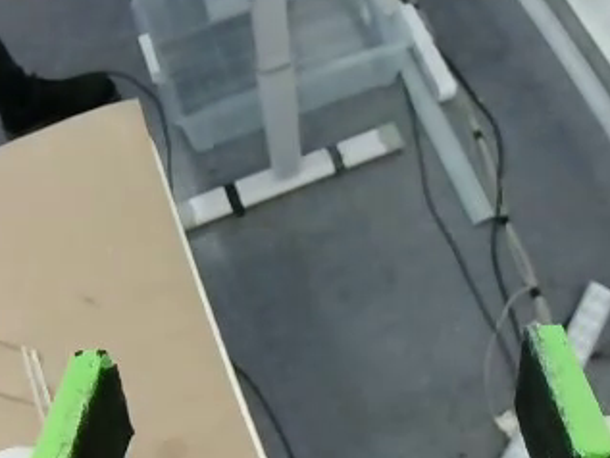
Query: does the point at <393, 201> exceed 9 feet in distance from the camera
Return a boolean.
Result: false
Query: the depth at the point at <151, 112>, in feet?
Result: Approximately 4.9 feet.
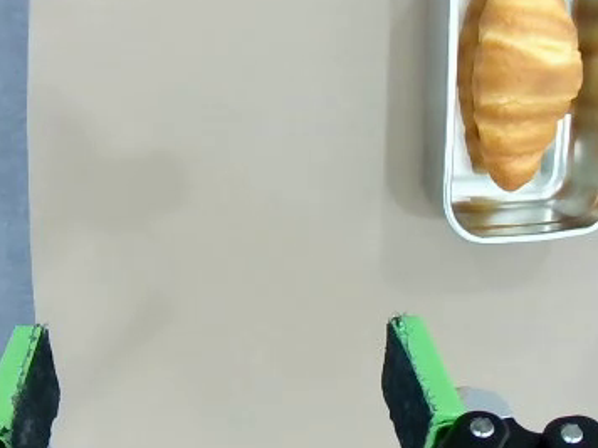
Query: does the point at <516, 62> exceed 2 feet in distance from the camera
Return a boolean.
Result: false
Query: the depth at the point at <73, 364>, in feet?
Result: Approximately 1.2 feet.
